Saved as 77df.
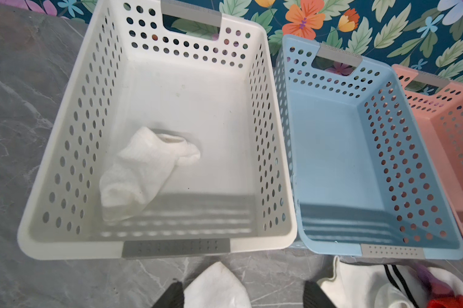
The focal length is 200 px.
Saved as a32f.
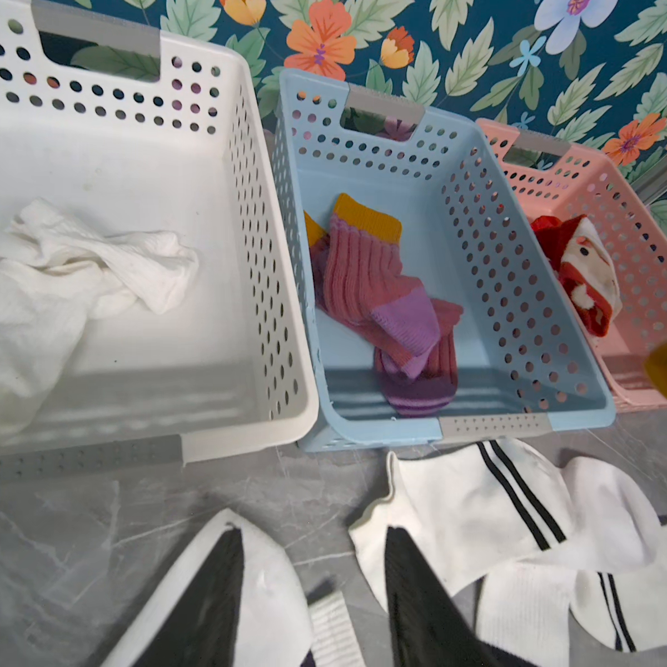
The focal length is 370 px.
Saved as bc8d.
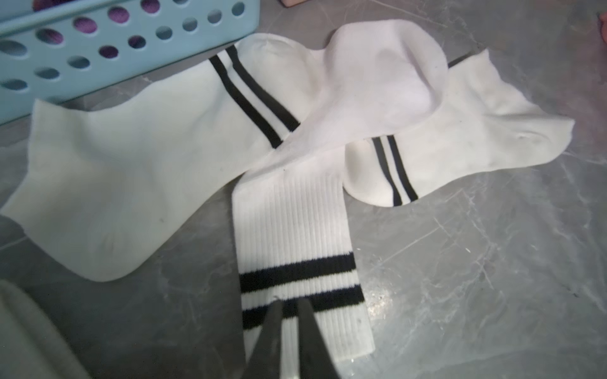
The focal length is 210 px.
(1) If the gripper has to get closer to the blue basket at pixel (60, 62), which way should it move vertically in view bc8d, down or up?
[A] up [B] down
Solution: [A] up
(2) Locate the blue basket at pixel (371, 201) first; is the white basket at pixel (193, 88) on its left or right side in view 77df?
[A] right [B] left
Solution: [B] left
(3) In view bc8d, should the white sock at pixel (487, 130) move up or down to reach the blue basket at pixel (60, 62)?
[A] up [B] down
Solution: [A] up
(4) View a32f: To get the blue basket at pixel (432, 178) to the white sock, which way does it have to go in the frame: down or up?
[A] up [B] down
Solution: [B] down
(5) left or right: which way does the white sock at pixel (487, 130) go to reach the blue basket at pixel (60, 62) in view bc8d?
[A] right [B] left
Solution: [B] left
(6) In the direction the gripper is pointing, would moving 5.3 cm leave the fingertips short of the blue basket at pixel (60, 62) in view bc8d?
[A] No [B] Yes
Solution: [B] Yes
